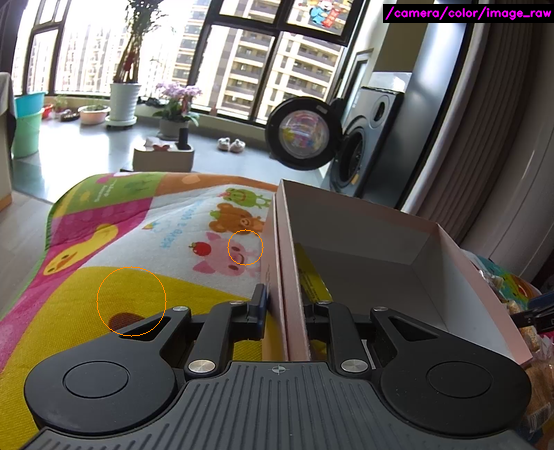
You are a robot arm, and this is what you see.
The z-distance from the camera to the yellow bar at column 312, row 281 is 18.2 cm.
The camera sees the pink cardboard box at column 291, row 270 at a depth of 12.2 cm.
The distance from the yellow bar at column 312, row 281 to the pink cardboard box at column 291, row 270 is 6.5 cm.
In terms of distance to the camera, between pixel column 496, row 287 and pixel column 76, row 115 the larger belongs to pixel column 76, row 115.
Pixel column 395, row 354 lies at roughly 6.4 cm from the camera.
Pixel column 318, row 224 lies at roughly 24.5 cm from the camera.
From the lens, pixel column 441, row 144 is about 65.8 cm away.
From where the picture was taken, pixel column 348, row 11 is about 167.8 cm away.
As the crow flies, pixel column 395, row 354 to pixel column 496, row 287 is 38.0 cm.
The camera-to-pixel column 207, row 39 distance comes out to 187.4 cm.
